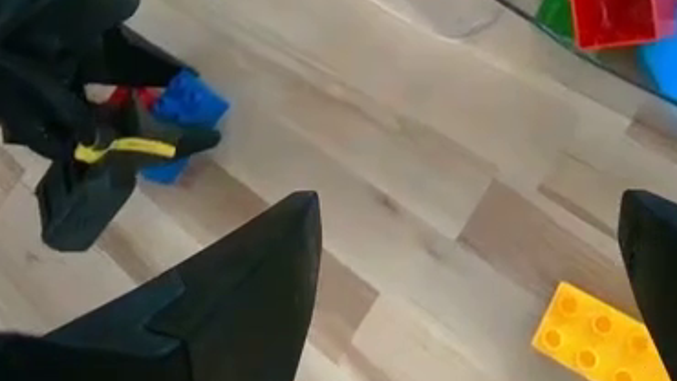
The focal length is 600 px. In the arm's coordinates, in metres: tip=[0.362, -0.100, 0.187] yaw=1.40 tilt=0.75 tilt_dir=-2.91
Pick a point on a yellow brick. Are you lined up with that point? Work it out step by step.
Yellow brick: pixel (590, 337)
Spot straight below the gripper: (586, 274)
Offset right in the image ≈ 0.002 m
Offset up in the image ≈ -0.027 m
Image right, in the arm's axes = (cos(yaw), sin(yaw)) = (cos(1.40), sin(1.40)) = (0.170, 0.985)
Image up, in the arm's axes = (-sin(yaw), cos(yaw)) = (-0.985, 0.170)
Move = offset right × image right + offset up × image up = 0.002 × (0.170, 0.985) + (-0.027) × (-0.985, 0.170) = (0.027, -0.003) m
Goal = tip + move = (0.362, -0.100) + (0.027, -0.003) = (0.389, -0.103) m
Length of the move = √(0.027² + (-0.003)²) = 0.027 m
Lined up (within 0.02 m)? 0.027 ≥ 0.02, so no
